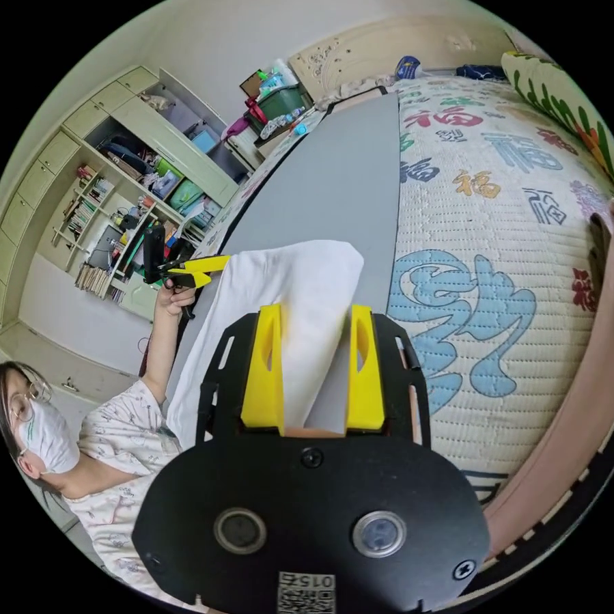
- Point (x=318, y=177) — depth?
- About 42.8 centimeters.
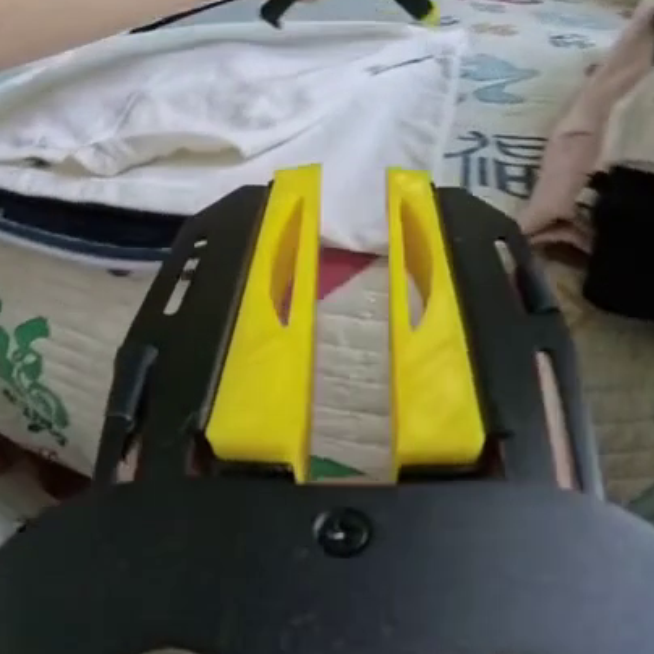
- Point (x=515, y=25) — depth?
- About 57.5 centimeters.
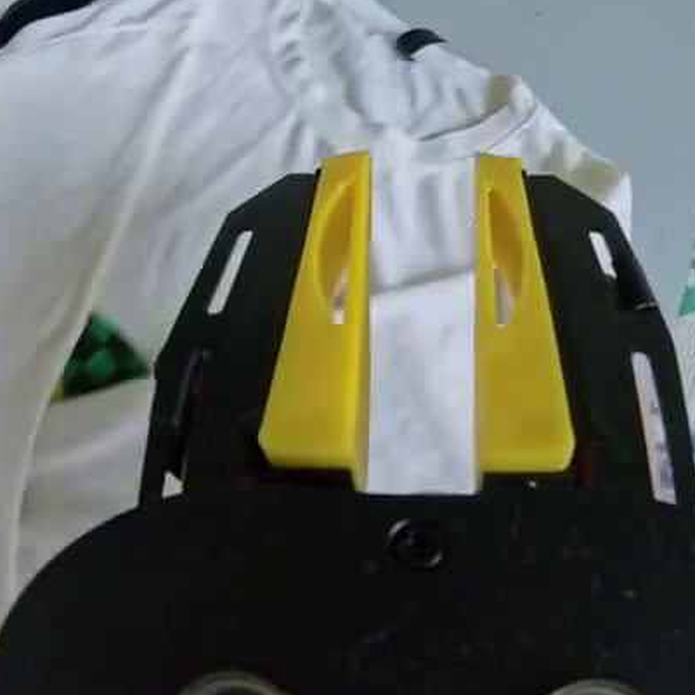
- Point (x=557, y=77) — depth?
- About 33.4 centimeters.
